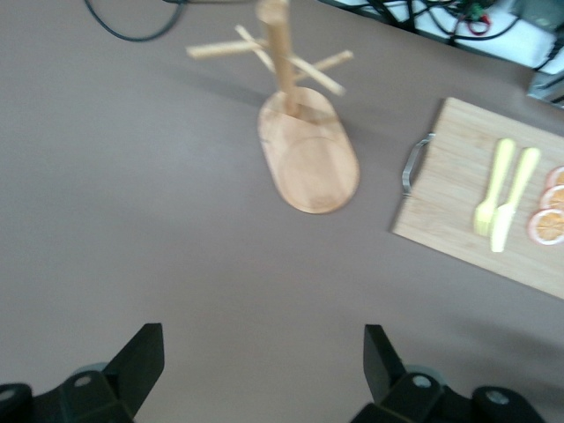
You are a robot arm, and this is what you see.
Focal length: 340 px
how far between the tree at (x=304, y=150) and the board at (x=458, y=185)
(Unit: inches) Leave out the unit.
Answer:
10.1
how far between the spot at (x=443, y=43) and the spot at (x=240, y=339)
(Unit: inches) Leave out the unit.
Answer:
24.1
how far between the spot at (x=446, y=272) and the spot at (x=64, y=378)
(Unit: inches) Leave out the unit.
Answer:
27.6
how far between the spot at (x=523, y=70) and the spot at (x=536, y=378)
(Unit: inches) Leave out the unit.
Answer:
19.9
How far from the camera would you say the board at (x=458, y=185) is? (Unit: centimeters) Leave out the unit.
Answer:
54.8
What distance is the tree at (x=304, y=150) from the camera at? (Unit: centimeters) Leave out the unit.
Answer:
57.4
